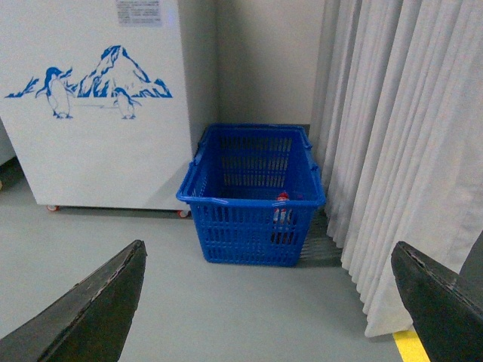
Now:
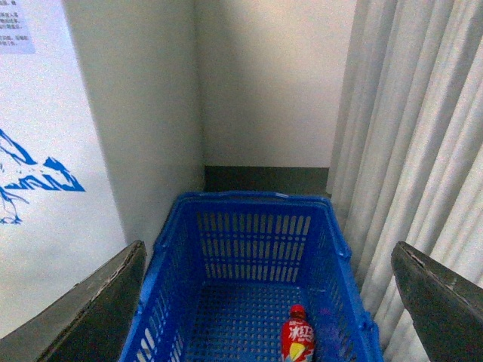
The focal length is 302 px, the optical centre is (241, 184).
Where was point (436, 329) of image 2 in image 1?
on the gripper
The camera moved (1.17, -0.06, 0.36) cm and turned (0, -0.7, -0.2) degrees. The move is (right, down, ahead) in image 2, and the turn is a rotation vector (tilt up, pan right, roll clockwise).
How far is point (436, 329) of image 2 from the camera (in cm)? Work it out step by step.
Match in image 1: it moves with the camera, so can't triangulate
Depth: about 8.1 cm
